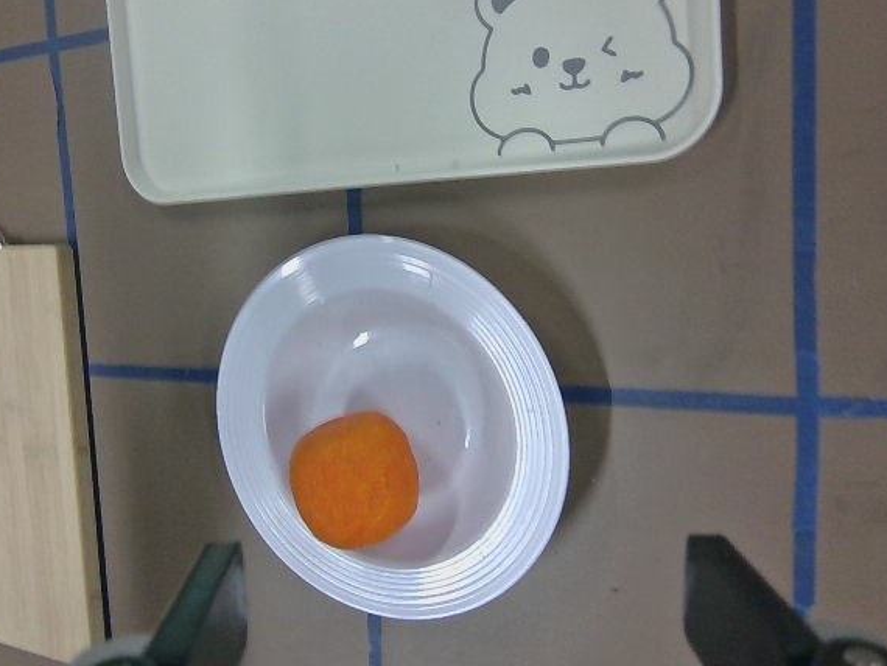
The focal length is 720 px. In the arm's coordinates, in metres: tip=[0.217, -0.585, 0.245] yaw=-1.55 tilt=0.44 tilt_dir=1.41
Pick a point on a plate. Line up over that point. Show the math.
Plate: pixel (369, 322)
Where the gripper would land: (626, 379)
Error right in the picture ≈ -0.146 m
Error up in the picture ≈ 0.030 m
Picture right, in the arm's axes = (cos(yaw), sin(yaw)) = (cos(-1.55), sin(-1.55)) = (0.021, -1.000)
Picture up, in the arm's axes = (-sin(yaw), cos(yaw)) = (1.000, 0.021)
Move = error right · picture right + error up · picture up = -0.146 · (0.021, -1.000) + 0.030 · (1.000, 0.021) = (0.027, 0.147) m
Target = tip + move = (0.217, -0.585) + (0.027, 0.147) = (0.244, -0.438) m
Distance to move = √(0.027² + 0.147²) = 0.149 m
Lined up already (within 0.02 m)? 0.149 ≥ 0.02, so no
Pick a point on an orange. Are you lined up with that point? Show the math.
Orange: pixel (352, 467)
Where the gripper would land: (626, 379)
Error right in the picture ≈ -0.135 m
Error up in the picture ≈ -0.044 m
Picture right, in the arm's axes = (cos(yaw), sin(yaw)) = (cos(-1.55), sin(-1.55)) = (0.021, -1.000)
Picture up, in the arm's axes = (-sin(yaw), cos(yaw)) = (1.000, 0.021)
Move = error right · picture right + error up · picture up = -0.135 · (0.021, -1.000) + (-0.044) · (1.000, 0.021) = (-0.047, 0.134) m
Target = tip + move = (0.217, -0.585) + (-0.047, 0.134) = (0.170, -0.451) m
Distance to move = √((-0.047)² + 0.134²) = 0.142 m
Lined up (within 0.02 m)? 0.142 ≥ 0.02, so no
